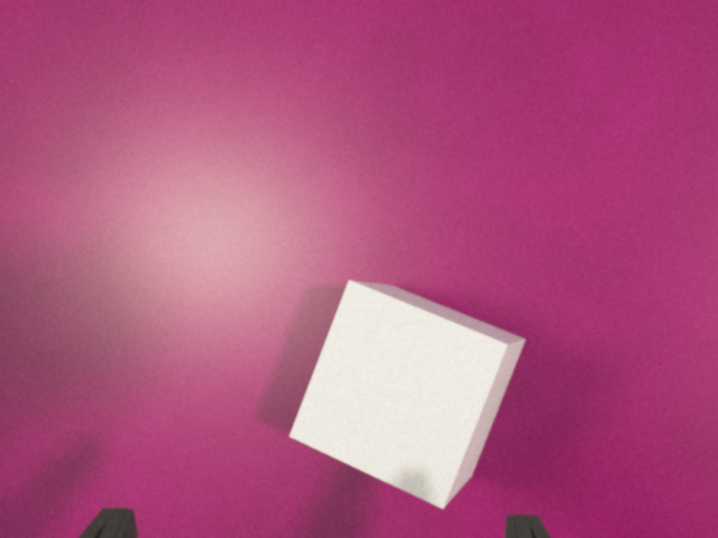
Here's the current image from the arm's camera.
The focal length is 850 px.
Is the point at (x=14, y=27) more distant from the camera than 20 inches?
Options: Yes | No
Answer: No
What distance is there between the point at (x=459, y=103) and the block at pixel (x=406, y=390)?
Options: 1.5 inches | 5.5 inches | 2.9 inches
Answer: 2.9 inches
How much distance separates the camera from the block at pixel (x=406, y=390)?
Options: 6.5 inches | 11.3 inches
Answer: 6.5 inches
Depth of the point at (x=160, y=275) from the viewer?
Options: 8.7 inches | 13.7 inches
Answer: 8.7 inches
Would you say the point at (x=562, y=294) lies more than 3 inches from where the camera is?
Options: Yes | No
Answer: Yes
Has the point at (x=101, y=112) got more than 4 inches of space between it and the camera?
Options: No | Yes
Answer: Yes
